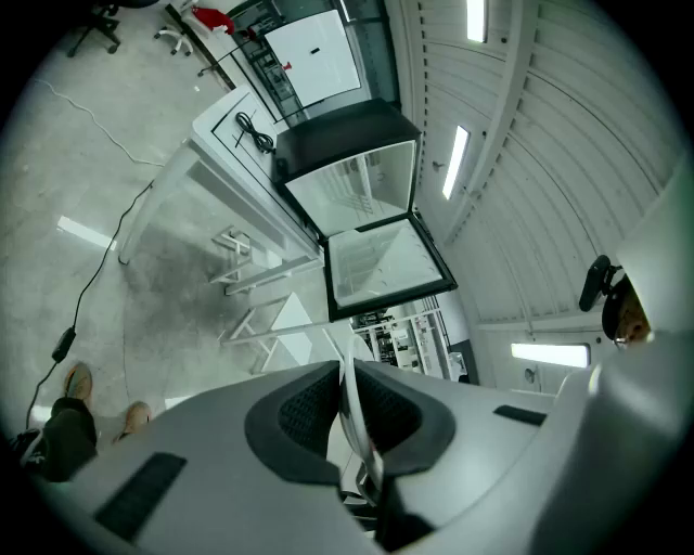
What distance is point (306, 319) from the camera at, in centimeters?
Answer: 109.0cm
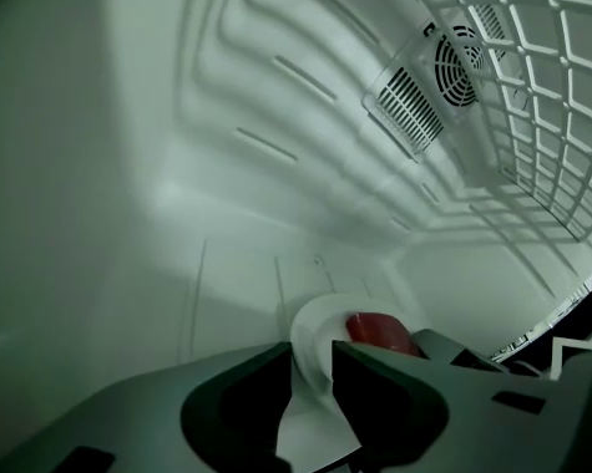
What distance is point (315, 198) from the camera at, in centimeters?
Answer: 19.1cm
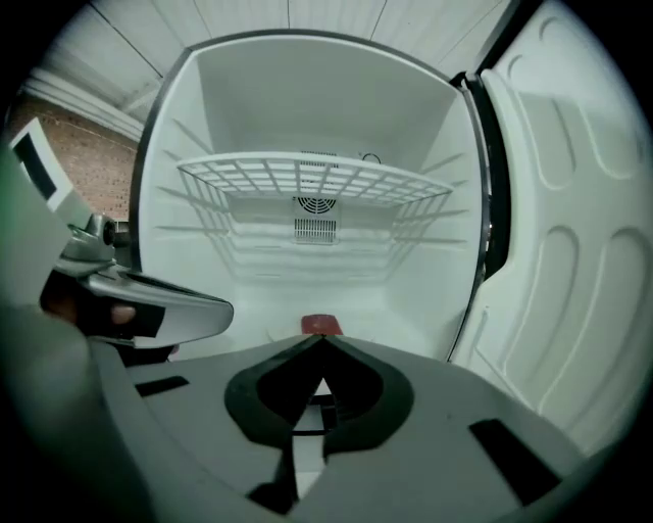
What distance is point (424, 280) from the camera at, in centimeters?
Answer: 22.7cm
